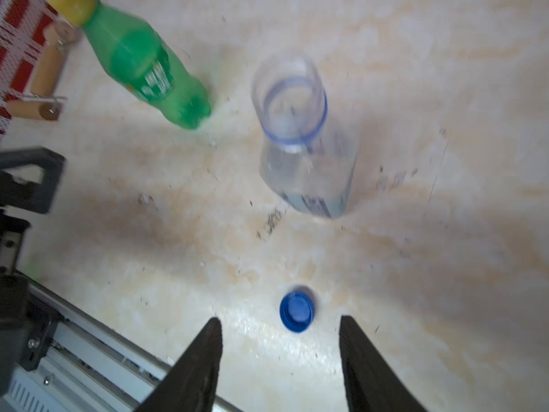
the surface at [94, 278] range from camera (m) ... 0.322
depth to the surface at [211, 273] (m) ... 0.267
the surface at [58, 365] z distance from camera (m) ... 0.311
